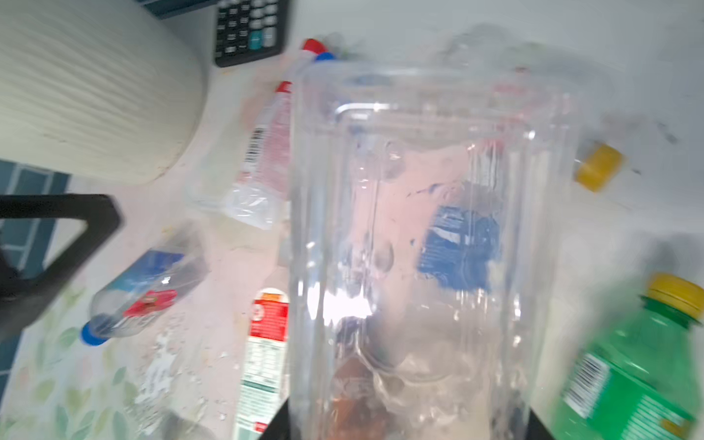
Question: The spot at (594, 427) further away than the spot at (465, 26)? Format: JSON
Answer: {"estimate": false}

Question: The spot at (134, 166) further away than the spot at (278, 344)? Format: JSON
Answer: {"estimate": true}

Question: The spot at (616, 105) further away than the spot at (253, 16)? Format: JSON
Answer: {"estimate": false}

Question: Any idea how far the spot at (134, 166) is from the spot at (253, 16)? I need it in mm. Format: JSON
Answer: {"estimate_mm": 242}

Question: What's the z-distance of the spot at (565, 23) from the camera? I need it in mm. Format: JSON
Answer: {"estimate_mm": 270}

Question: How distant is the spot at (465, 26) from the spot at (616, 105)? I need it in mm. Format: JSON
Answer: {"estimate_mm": 160}

